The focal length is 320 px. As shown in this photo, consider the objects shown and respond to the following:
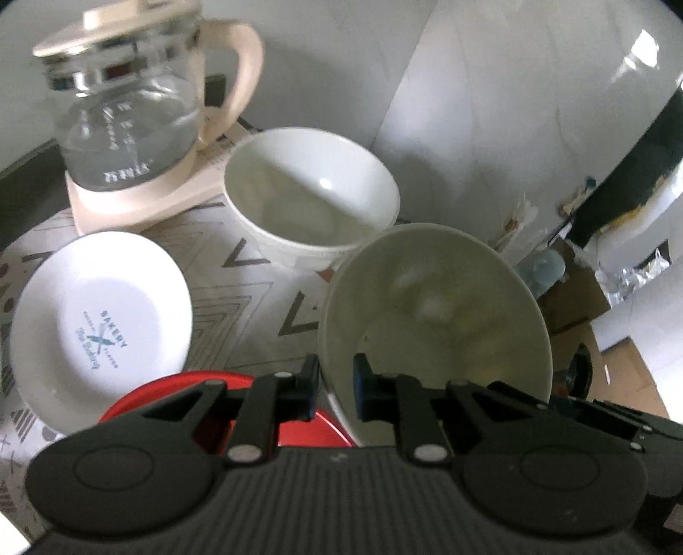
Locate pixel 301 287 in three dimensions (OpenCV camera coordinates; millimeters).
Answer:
(-33, 2, 288)

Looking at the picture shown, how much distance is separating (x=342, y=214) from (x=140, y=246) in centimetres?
20.4

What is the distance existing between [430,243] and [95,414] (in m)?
0.283

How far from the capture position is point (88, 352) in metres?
0.202

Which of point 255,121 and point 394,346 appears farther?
point 255,121

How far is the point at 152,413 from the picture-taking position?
72mm

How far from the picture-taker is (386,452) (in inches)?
2.37

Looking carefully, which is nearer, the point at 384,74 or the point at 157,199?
the point at 157,199

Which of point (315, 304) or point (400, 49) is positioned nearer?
point (315, 304)

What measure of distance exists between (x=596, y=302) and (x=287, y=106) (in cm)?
103.6

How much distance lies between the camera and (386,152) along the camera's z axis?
93.9cm

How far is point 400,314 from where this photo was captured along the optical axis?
225 millimetres

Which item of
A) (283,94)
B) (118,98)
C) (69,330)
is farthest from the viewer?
(283,94)

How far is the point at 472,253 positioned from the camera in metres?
0.202

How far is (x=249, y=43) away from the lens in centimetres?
22.0

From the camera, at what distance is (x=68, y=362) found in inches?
7.50

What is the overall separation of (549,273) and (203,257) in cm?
61.2

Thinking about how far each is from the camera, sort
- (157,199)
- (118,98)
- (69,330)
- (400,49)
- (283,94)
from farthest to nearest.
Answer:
(400,49), (283,94), (157,199), (69,330), (118,98)

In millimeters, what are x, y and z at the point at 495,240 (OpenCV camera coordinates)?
(330, -94, 605)

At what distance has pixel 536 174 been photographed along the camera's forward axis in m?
0.650

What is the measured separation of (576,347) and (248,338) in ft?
2.768

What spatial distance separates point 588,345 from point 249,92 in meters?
0.981

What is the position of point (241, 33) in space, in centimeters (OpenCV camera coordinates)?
(-8.5, -22.3, 20.7)
